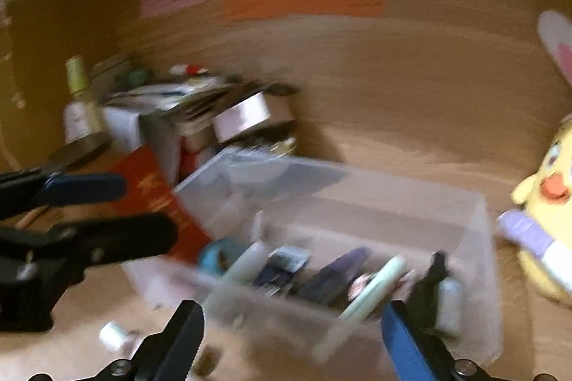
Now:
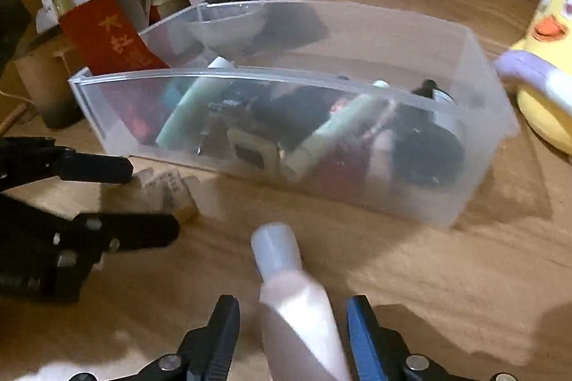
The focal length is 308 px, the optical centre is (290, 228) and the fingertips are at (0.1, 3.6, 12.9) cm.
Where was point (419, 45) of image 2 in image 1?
[432, 211]
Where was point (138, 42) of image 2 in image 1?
[175, 202]
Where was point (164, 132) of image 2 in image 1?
[204, 305]
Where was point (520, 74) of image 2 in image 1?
[521, 243]
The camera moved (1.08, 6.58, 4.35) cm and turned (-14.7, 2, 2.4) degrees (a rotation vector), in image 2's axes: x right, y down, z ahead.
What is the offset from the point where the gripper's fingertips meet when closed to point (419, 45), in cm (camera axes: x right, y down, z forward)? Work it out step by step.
In image 1: (432, 211)
Lens distortion: too large to triangulate
Depth by eye ≈ 20.4 cm
Right of the camera ≈ 10.6 cm
Down from the camera ≈ -15.1 cm
Offset = (right, down, depth) - fingertips = (10.6, -15.1, 20.4) - (0.1, 3.6, 12.9) = (10.5, -18.7, 7.5) cm
Between the fingers? no
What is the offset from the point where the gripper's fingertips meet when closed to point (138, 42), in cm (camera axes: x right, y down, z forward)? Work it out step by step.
In image 1: (175, 202)
Lens distortion: too large to triangulate
Depth by eye ≈ 18.6 cm
Right of the camera ≈ -11.9 cm
Down from the camera ≈ -14.6 cm
Offset = (right, down, depth) - fingertips = (-11.9, -14.6, 18.6) - (0.1, 3.6, 12.9) = (-12.0, -18.2, 5.7) cm
Between the fingers? no
